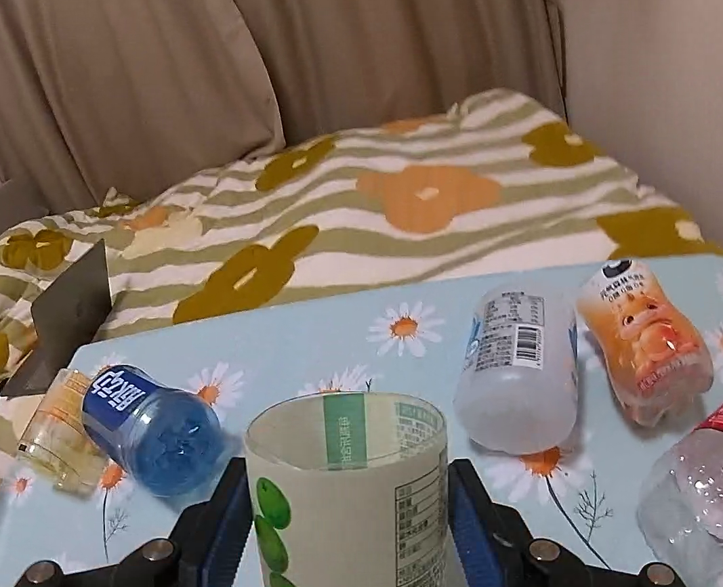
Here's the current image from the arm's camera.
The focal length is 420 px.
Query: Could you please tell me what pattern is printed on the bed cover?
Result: Wavy stripes with large flowers
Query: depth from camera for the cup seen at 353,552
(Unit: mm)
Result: Somewhere near 81 millimetres.
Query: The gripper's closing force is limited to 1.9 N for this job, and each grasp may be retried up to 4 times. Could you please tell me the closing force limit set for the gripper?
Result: The gripper's closing force is limited to 1.9 N.
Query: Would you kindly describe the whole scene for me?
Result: A gripper holds a pale container upright in front of a light blue surface, with several plastic bottles lying around it. Behind the surface is a bed with a colourful cover, and brown curtains hang in the background.
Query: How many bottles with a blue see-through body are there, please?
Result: Just one
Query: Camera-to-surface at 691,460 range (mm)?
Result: Roughly 129 millimetres.
